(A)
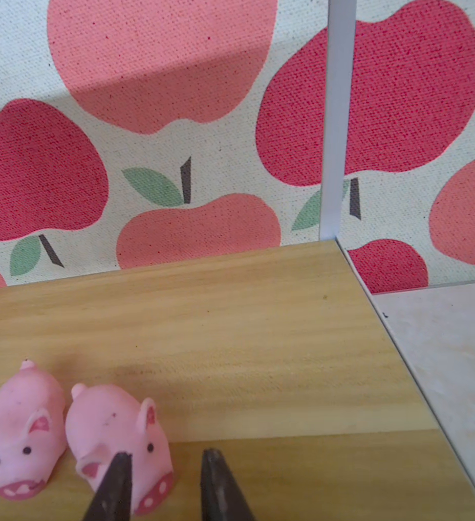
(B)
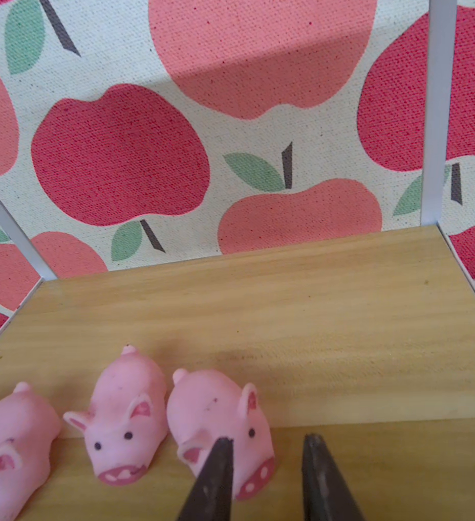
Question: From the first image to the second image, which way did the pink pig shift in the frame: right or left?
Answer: Right

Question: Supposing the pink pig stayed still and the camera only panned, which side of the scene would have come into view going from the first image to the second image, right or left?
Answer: Left

